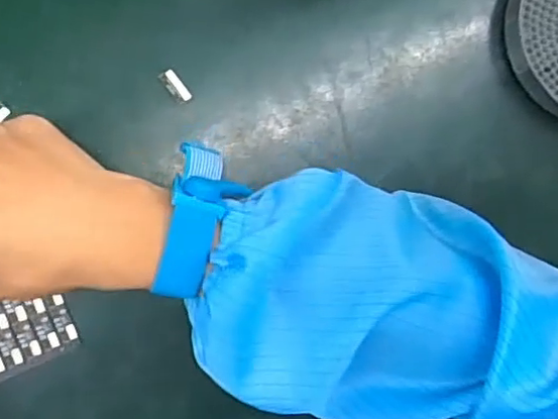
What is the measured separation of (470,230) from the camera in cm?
29.7

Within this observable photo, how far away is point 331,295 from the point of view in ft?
0.861

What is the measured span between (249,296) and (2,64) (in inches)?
7.76

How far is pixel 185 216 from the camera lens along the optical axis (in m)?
0.259

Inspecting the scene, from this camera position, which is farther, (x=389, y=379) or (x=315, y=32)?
(x=315, y=32)

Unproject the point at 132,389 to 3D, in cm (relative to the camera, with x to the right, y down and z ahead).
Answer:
(-8.0, 9.7, 33.9)

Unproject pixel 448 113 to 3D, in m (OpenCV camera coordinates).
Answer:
(0.100, -0.057, 0.350)

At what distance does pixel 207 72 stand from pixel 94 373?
0.176 meters

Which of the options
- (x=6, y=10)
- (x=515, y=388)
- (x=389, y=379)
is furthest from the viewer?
(x=6, y=10)

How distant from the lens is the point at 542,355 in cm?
26.7

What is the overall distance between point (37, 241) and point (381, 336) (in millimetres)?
160

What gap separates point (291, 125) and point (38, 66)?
0.473 feet

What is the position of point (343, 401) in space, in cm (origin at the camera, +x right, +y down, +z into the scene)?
(3.1, 9.2, 30.1)

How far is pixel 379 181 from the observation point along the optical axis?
35.0cm

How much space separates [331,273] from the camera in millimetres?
264

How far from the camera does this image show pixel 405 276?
0.875 ft

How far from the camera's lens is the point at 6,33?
32.2 centimetres

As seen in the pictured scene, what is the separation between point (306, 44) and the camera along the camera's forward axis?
339 millimetres

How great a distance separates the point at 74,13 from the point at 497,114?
252 mm

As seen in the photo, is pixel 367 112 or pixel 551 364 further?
pixel 367 112

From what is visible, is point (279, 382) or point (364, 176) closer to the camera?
point (279, 382)

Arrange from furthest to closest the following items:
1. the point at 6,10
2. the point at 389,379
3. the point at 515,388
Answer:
the point at 6,10 → the point at 389,379 → the point at 515,388

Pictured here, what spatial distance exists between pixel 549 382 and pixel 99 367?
223 millimetres
